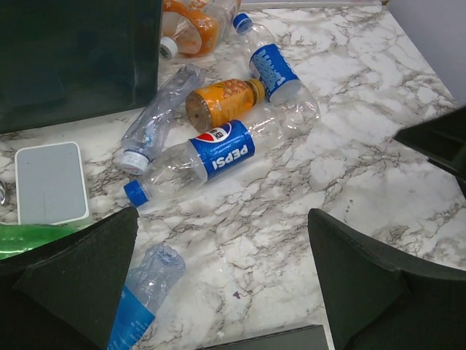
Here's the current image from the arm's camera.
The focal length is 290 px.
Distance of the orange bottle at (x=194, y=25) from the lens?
16.8 inches
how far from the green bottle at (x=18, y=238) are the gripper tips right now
9.2 inches
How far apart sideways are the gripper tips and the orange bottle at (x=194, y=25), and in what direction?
2.1 inches left
